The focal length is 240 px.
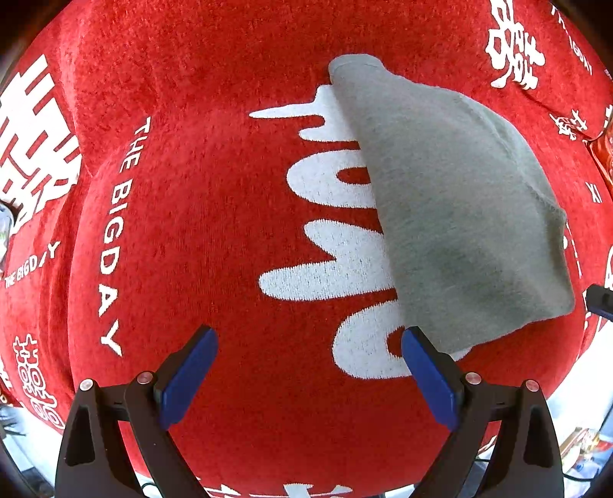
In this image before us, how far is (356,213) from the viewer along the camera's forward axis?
176mm

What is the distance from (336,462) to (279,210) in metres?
0.202

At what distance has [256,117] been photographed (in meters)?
0.216

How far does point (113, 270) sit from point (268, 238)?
16.3 cm

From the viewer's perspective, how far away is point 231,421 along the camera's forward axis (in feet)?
0.459

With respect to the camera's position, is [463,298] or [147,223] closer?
[463,298]

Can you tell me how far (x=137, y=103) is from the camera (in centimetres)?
19.7

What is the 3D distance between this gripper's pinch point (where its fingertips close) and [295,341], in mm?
31

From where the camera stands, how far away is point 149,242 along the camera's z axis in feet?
0.586

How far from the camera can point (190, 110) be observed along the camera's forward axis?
22.6 centimetres

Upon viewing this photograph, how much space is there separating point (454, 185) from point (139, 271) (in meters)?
0.262

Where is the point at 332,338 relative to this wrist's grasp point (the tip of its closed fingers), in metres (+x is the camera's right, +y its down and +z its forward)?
(0.016, 0.018, 0.023)

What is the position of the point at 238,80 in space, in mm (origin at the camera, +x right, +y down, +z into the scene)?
(-82, -213, 209)

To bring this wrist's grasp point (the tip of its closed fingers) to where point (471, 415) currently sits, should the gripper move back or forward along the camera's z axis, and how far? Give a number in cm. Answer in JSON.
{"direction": "back", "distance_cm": 8.4}

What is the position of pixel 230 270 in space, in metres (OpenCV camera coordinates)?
(-0.058, 0.007, 0.168)

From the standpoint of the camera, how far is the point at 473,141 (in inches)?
5.93

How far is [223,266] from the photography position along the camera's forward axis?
0.556 ft

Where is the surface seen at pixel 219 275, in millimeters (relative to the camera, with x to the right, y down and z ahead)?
(-67, 11, 168)

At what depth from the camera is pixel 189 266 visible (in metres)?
0.170

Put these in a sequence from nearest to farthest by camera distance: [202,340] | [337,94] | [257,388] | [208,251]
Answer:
[202,340], [257,388], [208,251], [337,94]

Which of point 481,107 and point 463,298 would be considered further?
point 481,107

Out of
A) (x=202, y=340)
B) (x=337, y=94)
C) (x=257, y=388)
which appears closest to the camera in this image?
(x=202, y=340)

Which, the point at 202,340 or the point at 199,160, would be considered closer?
the point at 202,340

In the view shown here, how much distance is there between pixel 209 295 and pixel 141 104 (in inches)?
11.00

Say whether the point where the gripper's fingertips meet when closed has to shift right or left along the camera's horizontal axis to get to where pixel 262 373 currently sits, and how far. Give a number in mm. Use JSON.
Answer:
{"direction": "left", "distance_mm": 32}

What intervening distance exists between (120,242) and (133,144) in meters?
0.152

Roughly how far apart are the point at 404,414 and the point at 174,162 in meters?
0.310
